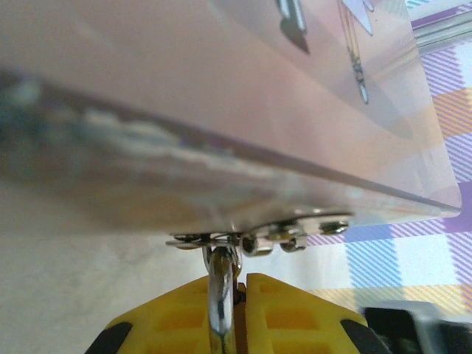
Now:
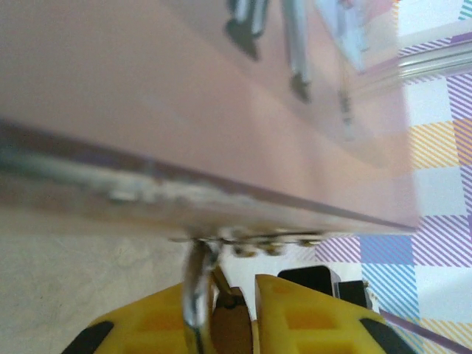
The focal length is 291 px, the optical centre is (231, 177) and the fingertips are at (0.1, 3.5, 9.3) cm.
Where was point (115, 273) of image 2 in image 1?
[124, 268]
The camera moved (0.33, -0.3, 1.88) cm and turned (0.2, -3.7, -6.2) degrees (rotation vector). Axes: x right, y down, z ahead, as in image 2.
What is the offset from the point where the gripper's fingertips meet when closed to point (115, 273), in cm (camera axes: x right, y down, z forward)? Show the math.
Match in image 1: (124, 268)
Lens distortion: small
With the camera's turn undone = (124, 268) rotated by (-0.2, 3.7, 6.2) degrees = (136, 256)
Parallax in x = 136 - 115 = 21 px
Pixels from centre = 136 - 231 = -95 px
Depth = (focal length × move right - pixels from centre × move ahead) / parallax = (291 × 0.33 - (-95) × 1.88) / 21 = (96.03 - (-178.6)) / 21 = 274.63 / 21 = 13.1 cm
Right of the camera = (x - centre x) × depth / focal length = (115 - 231) × 13.1 / 291 = -5.2 cm
Down from the camera = (y - centre y) × depth / focal length = (273 - 177) × 13.1 / 291 = 4.3 cm
Offset = (right, down, depth) - fingertips = (-5.2, 4.3, 13.1) - (0.1, 3.5, 9.3) = (-5.3, 0.8, 3.8) cm
Between the fingers? no
